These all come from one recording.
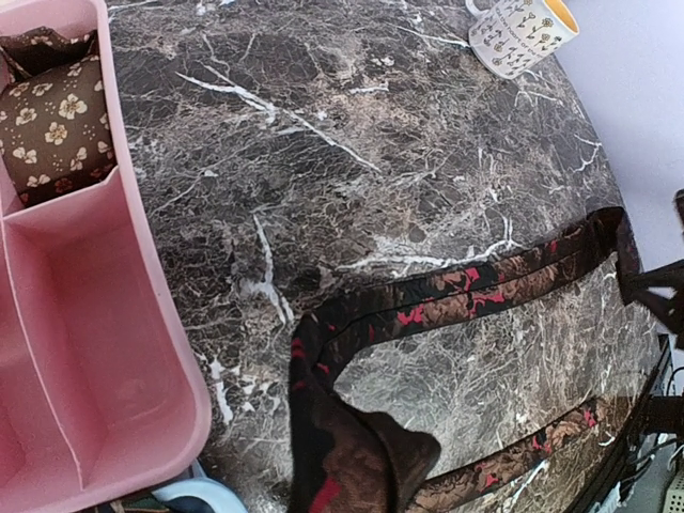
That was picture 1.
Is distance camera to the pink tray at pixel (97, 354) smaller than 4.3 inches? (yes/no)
No
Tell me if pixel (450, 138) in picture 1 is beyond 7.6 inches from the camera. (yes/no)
Yes
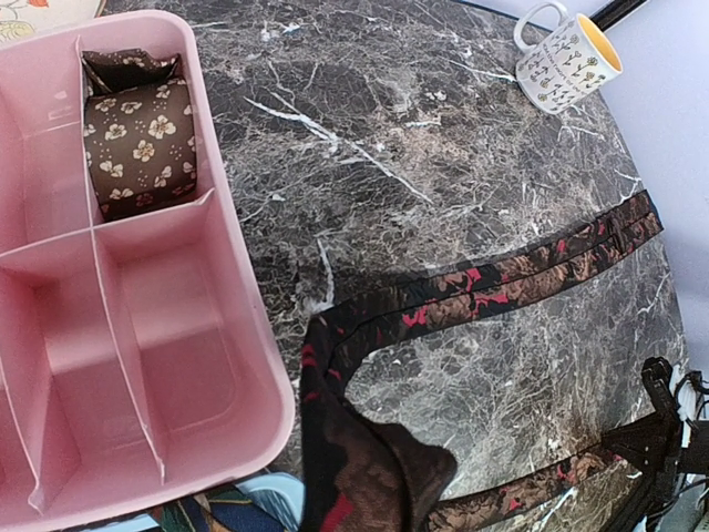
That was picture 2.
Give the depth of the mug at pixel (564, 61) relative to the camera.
13.4 inches
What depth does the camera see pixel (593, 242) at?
15.4 inches
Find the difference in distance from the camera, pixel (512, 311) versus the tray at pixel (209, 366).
4.1 inches
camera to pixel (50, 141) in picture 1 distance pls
5.1 inches
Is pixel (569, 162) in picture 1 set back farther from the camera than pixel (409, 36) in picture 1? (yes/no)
Yes
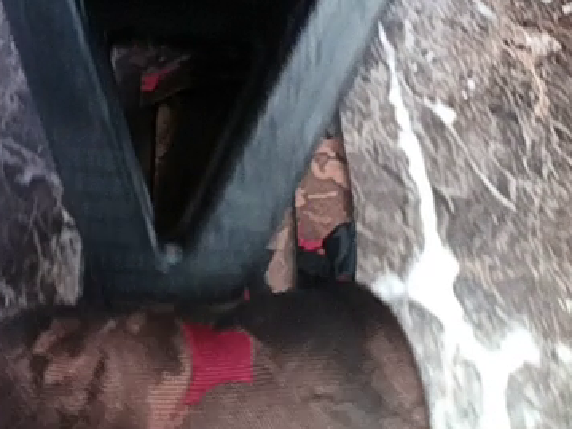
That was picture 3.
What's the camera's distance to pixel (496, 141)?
6.2 inches
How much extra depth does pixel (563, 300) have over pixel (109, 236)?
2.2 inches
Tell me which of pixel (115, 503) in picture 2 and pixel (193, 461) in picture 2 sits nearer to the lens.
Pixel (115, 503) in picture 2
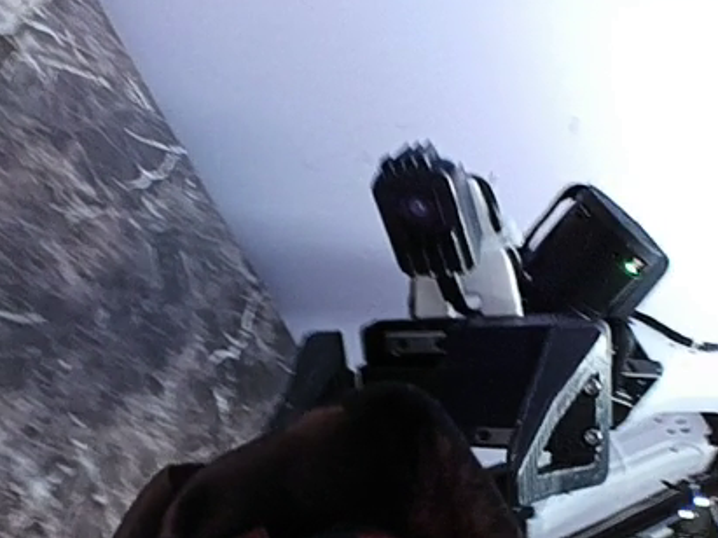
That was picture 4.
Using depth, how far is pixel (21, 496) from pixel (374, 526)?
7.8 inches
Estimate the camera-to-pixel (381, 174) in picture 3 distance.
5.8 inches
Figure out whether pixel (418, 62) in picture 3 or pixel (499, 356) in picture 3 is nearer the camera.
Pixel (499, 356) in picture 3
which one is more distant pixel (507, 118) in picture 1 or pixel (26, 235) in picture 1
Pixel (507, 118) in picture 1
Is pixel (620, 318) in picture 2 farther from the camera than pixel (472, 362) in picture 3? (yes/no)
Yes
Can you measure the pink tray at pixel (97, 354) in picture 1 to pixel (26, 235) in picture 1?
3.0 inches
